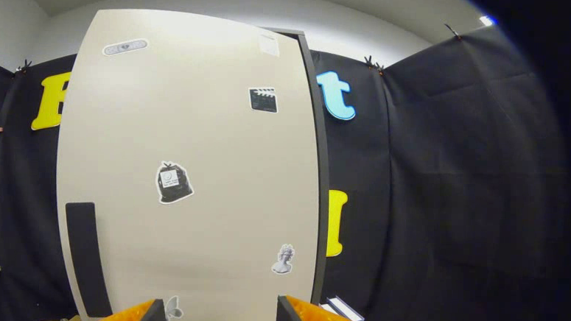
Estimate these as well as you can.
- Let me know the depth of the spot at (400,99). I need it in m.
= 1.021
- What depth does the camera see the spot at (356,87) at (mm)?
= 1052
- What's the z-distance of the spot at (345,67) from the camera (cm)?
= 106.3
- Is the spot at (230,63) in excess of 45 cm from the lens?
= no
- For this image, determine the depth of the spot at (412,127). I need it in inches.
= 37.7
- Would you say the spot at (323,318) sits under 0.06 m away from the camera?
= no
